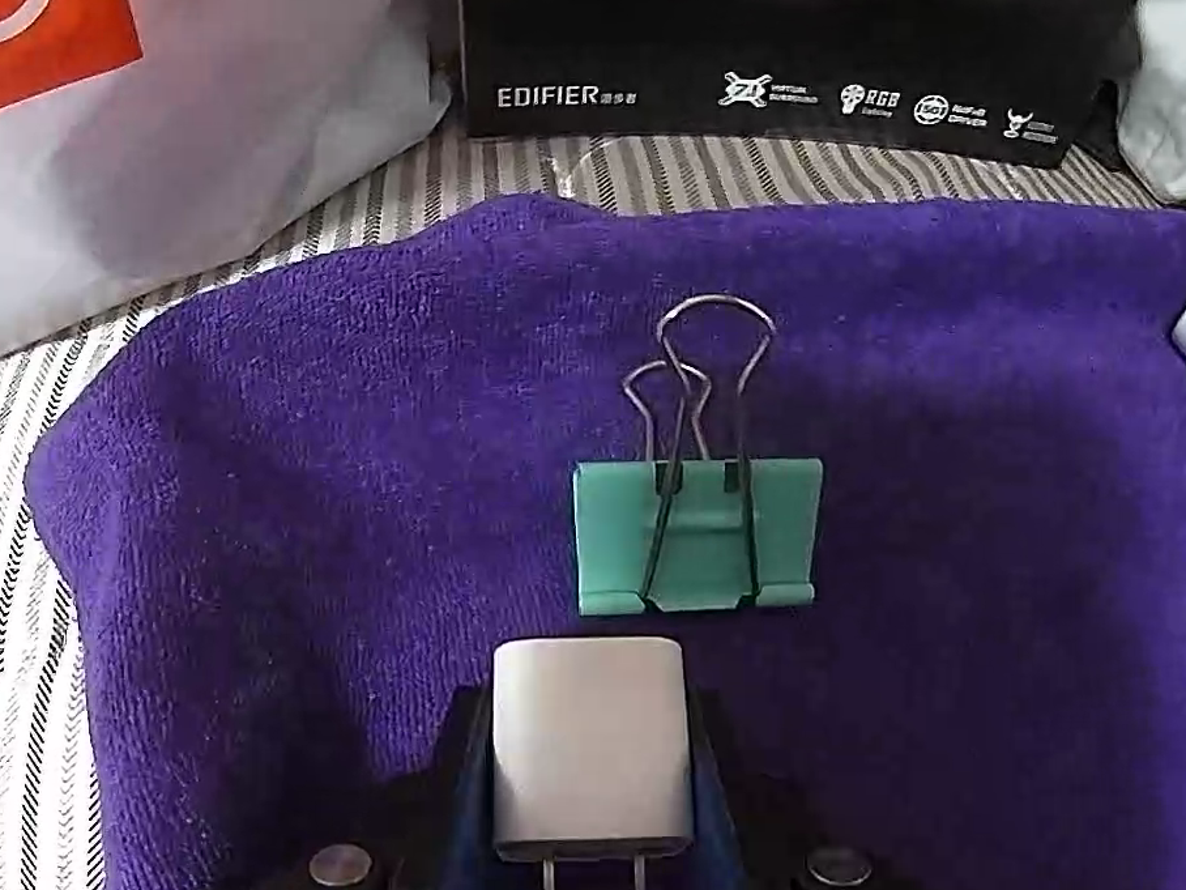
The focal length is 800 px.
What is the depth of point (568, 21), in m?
0.18
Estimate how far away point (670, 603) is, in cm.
13.3
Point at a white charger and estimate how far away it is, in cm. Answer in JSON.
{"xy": [591, 744], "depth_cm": 10.1}
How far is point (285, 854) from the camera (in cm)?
10.1
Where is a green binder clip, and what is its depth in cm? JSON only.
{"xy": [696, 536], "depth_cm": 12.9}
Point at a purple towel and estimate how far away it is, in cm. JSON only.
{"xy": [993, 647], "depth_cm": 13.5}
